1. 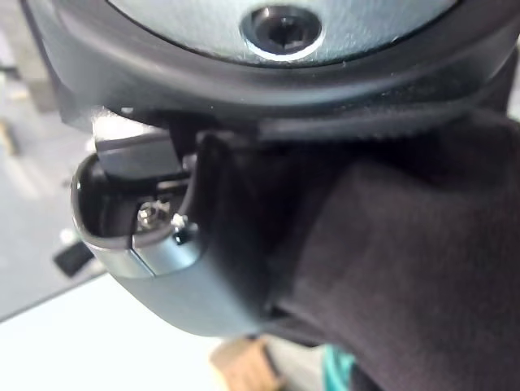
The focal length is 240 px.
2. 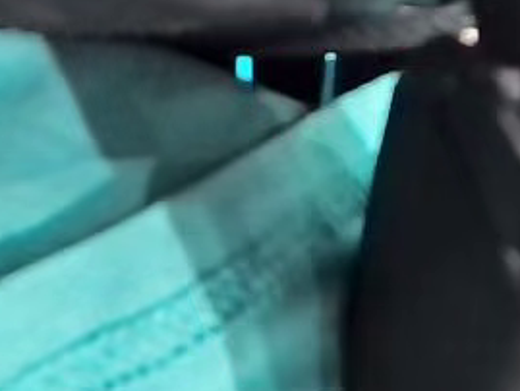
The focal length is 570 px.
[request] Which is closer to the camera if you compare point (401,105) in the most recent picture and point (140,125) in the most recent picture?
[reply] Closer: point (401,105) in the most recent picture
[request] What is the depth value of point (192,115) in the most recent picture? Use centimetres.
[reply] 9 centimeters.
